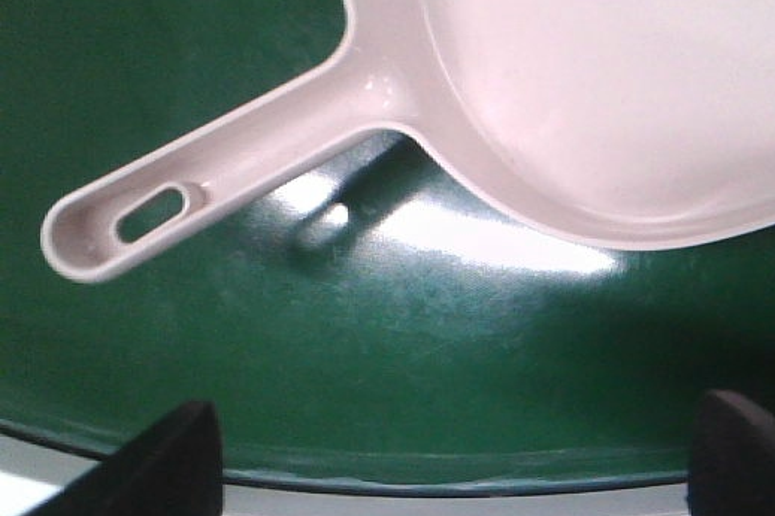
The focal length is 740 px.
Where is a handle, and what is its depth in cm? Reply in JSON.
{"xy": [274, 137], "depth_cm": 26.0}
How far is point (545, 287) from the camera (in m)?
0.310
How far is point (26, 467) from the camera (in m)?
0.333
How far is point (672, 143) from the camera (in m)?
0.294
